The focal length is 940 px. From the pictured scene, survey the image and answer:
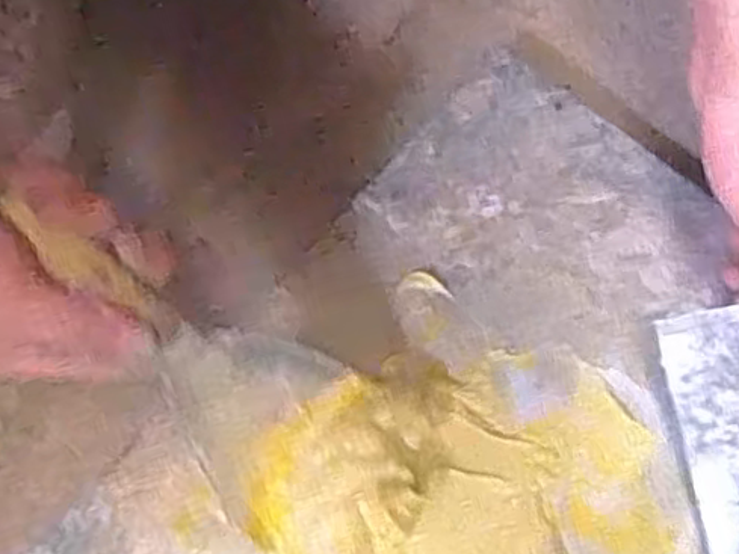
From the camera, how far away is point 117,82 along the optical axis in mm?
534

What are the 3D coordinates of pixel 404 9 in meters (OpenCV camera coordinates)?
(0.023, -0.148, 0.545)

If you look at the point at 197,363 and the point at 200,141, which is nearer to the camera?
the point at 197,363

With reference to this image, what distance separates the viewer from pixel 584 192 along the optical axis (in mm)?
481

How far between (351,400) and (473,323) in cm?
7.2

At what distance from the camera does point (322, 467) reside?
45.6 centimetres

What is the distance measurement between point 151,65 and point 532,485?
0.29 metres

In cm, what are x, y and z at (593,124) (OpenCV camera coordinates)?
(11.7, -8.1, 48.9)

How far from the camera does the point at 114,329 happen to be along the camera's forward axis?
1.387 ft

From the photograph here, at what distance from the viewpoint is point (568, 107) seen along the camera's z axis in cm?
49.5

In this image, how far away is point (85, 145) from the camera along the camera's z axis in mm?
520

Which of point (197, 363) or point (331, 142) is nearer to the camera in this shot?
point (197, 363)

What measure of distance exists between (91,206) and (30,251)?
2.9 cm

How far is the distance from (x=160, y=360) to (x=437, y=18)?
0.24m

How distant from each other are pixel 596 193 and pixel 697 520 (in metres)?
0.17

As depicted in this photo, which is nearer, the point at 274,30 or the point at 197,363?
the point at 197,363

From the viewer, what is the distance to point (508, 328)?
0.47m

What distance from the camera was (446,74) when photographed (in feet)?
1.74

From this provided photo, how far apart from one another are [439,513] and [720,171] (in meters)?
0.21

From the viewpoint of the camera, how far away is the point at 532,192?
19.19 inches

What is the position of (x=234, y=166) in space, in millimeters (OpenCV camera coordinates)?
(-66, -57, 535)
